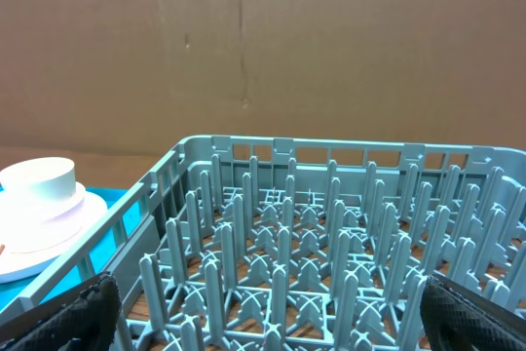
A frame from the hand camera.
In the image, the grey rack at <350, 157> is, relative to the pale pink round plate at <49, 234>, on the right.
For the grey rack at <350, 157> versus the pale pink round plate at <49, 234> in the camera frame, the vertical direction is up.
